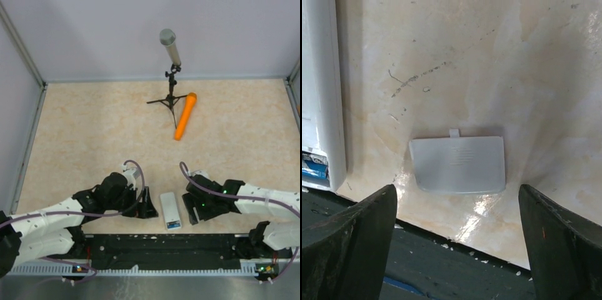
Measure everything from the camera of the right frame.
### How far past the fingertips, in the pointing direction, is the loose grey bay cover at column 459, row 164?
10 mm

